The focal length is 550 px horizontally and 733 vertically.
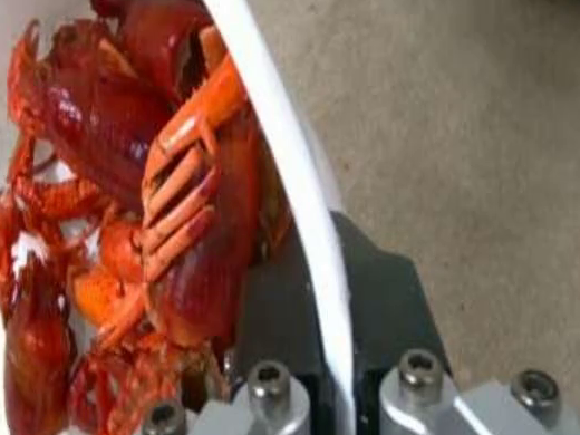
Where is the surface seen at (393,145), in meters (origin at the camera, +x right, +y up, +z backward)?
(0.135, 0.071, -0.723)

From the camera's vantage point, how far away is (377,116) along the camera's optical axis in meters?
0.734

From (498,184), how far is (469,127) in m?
0.063

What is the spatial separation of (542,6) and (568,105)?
0.304 feet

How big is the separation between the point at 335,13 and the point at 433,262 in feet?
0.958

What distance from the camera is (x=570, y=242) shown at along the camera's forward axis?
2.044 ft

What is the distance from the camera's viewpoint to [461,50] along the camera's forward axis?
0.681m

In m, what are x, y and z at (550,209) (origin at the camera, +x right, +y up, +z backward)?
(0.298, 0.007, -0.633)

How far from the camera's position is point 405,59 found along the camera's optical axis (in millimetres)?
716

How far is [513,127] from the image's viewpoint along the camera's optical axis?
652 millimetres

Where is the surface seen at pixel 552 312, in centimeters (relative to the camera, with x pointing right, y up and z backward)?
(29.9, -8.1, -63.2)

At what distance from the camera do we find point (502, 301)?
2.157 ft

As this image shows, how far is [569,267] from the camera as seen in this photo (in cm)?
62.4

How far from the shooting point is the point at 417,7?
70.9 cm

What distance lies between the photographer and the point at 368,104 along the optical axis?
2.428ft
